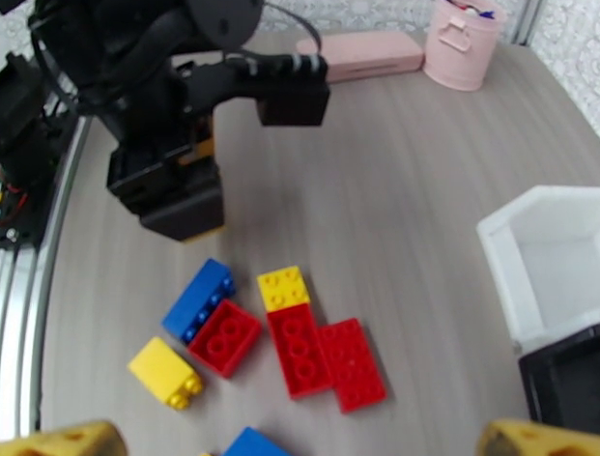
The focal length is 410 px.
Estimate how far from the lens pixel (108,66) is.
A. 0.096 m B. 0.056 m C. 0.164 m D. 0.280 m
C.
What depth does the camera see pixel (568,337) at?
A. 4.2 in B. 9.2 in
B.
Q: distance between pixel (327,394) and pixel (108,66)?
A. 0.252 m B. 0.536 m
A.
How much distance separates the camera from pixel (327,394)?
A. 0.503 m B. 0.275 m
B.
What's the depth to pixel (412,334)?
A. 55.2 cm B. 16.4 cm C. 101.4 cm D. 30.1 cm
D.
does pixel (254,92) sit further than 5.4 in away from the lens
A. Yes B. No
A.
